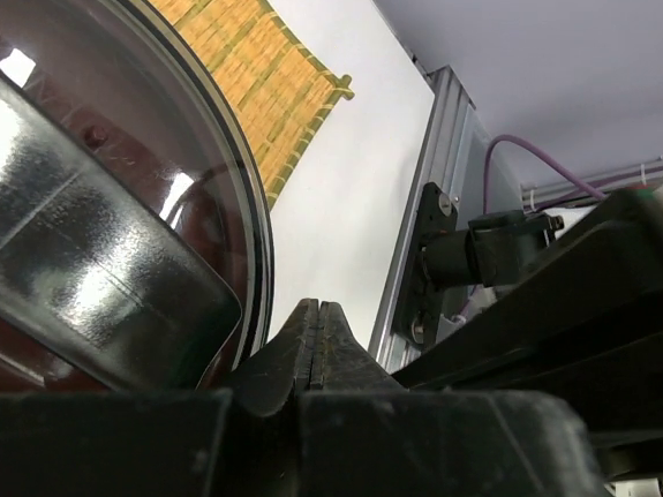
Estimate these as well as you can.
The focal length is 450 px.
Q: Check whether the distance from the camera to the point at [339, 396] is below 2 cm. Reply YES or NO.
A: NO
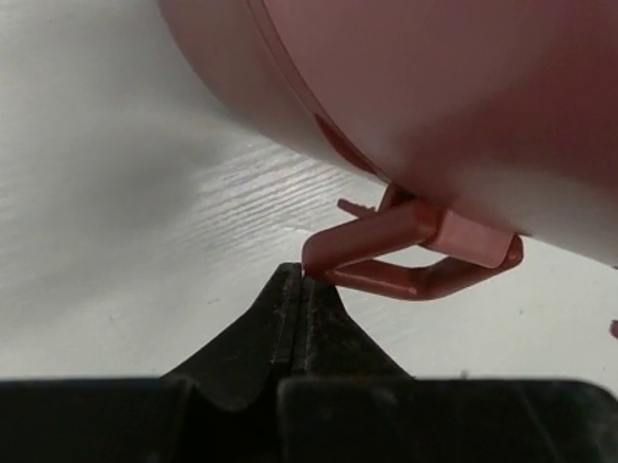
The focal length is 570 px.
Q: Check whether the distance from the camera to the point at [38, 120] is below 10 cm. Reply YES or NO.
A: NO
